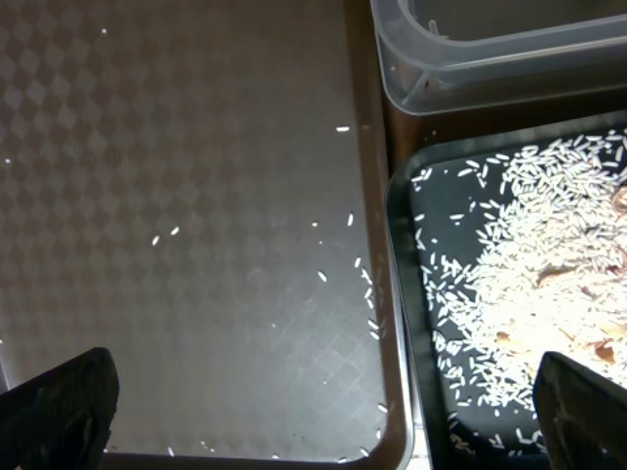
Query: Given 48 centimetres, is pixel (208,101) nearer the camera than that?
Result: Yep
